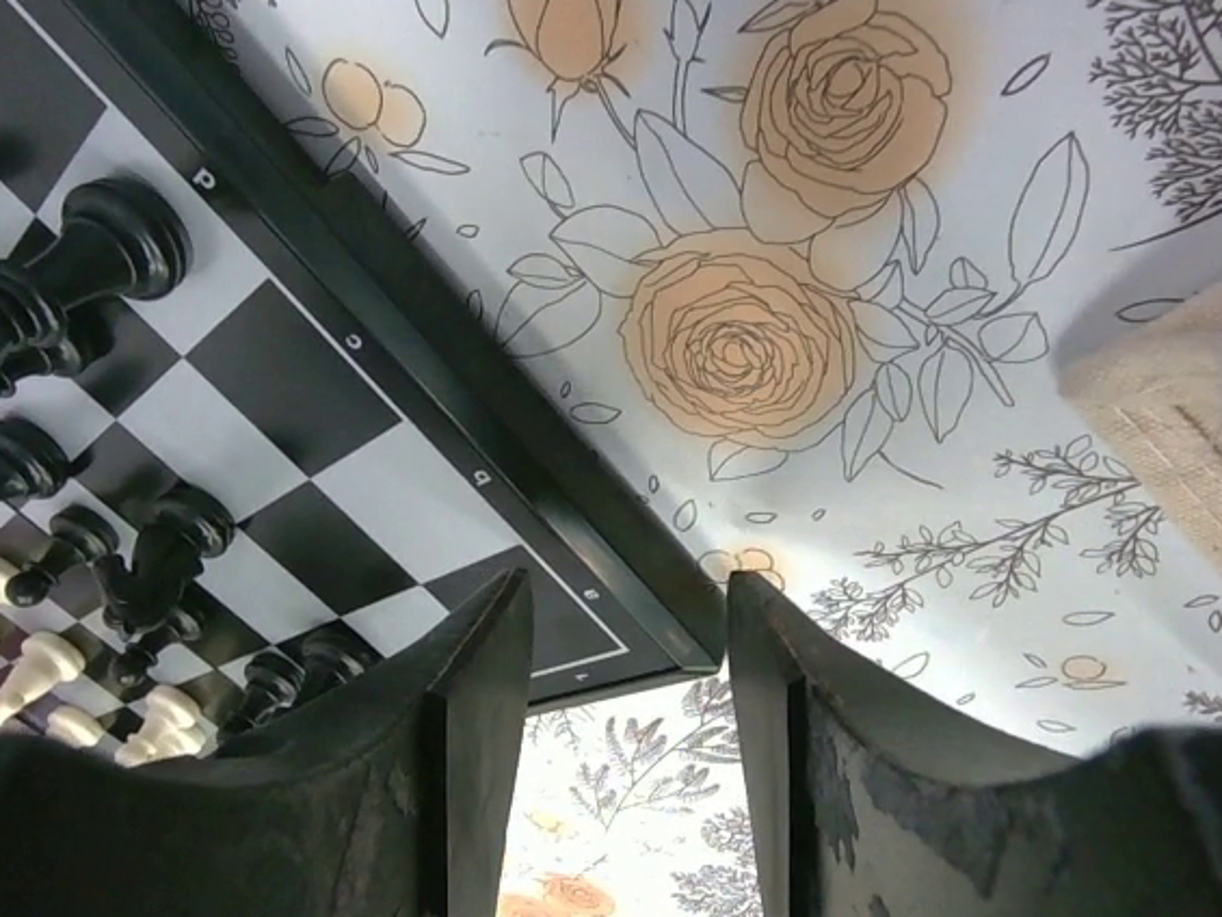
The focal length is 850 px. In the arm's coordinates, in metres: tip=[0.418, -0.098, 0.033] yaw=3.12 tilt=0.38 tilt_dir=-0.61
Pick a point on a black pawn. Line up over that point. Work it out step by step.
Black pawn: pixel (85, 539)
Where the gripper would land: (649, 540)
Gap right in the picture ≈ -0.134 m
Gap up in the picture ≈ -0.023 m
Picture right, in the arm's axes = (cos(yaw), sin(yaw)) = (cos(3.12), sin(3.12)) = (-1.000, 0.022)
Picture up, in the arm's axes = (-sin(yaw), cos(yaw)) = (-0.022, -1.000)
Move = gap right × picture right + gap up × picture up = -0.134 × (-1.000, 0.022) + (-0.023) × (-0.022, -1.000) = (0.135, 0.020) m
Goal = tip + move = (0.418, -0.098) + (0.135, 0.020) = (0.553, -0.078) m
Distance to move = √(0.135² + 0.020²) = 0.136 m
Lined up already (within 0.02 m)? 0.136 ≥ 0.02, so no
